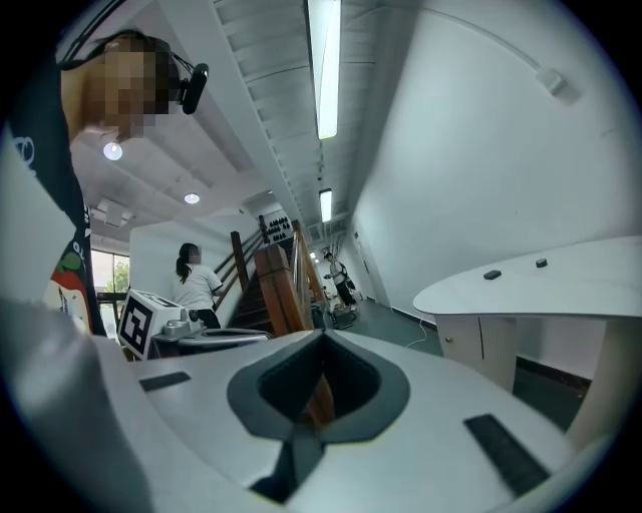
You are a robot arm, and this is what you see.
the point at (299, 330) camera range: 75 centimetres
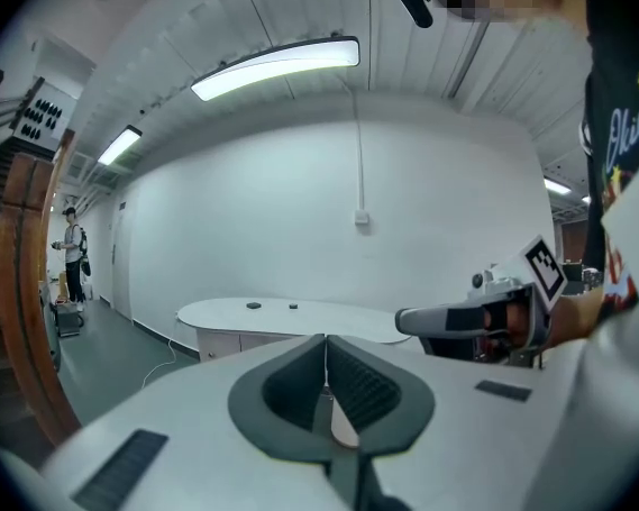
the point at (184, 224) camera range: 148 centimetres
